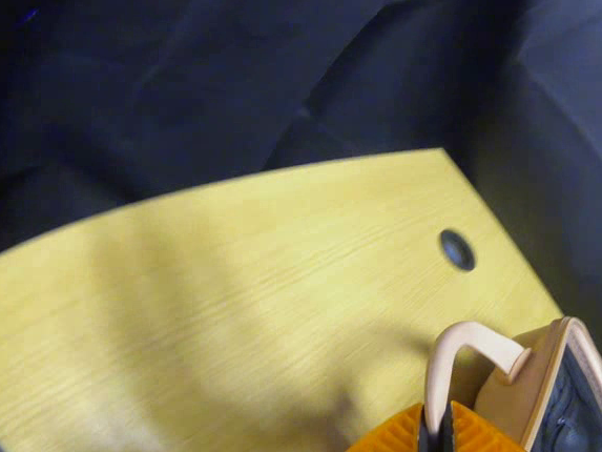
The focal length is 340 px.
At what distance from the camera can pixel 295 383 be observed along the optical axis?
15.5 cm

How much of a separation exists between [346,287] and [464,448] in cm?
13.8

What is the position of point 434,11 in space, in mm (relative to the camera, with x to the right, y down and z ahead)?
(131, -334, 338)

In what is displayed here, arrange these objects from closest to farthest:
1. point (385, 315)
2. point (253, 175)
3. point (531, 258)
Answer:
point (385, 315) < point (531, 258) < point (253, 175)

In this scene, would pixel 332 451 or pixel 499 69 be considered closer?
pixel 332 451

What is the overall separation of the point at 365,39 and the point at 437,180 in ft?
0.878

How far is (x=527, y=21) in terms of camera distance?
0.265m

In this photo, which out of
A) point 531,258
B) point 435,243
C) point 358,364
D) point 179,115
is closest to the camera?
point 358,364

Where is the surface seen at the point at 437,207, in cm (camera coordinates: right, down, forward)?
(14.0, -2.3, 32.4)

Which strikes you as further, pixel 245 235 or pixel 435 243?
pixel 435 243

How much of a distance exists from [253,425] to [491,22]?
0.494 meters

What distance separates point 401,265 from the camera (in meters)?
0.244

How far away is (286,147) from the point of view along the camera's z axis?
22.75 inches

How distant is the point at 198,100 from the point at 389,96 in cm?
27.1

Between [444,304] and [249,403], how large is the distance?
0.178 m

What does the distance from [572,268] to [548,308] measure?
0.070 metres

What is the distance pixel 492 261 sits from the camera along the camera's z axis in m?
0.320

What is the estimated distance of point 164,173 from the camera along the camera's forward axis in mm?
506

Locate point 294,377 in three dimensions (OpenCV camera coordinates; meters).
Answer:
(-0.009, 0.086, 0.157)

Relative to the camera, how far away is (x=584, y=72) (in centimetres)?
23.9

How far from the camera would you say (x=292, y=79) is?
1.342 ft

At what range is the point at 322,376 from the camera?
0.535ft

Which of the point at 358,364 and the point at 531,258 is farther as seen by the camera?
the point at 531,258
